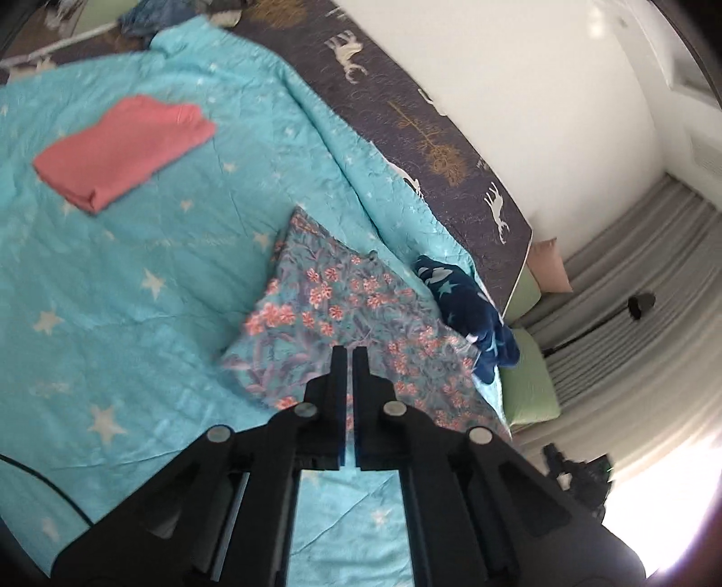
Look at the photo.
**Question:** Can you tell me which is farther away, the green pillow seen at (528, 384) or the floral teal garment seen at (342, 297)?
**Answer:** green pillow

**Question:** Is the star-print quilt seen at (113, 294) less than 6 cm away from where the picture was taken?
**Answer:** No.

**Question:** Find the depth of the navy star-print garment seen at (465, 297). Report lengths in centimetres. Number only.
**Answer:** 55.7

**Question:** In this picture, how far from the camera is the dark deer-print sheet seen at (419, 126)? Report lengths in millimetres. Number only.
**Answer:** 966

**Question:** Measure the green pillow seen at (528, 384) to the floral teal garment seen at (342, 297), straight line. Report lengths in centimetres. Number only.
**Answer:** 119.9

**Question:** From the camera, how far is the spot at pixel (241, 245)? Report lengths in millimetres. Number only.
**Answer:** 273

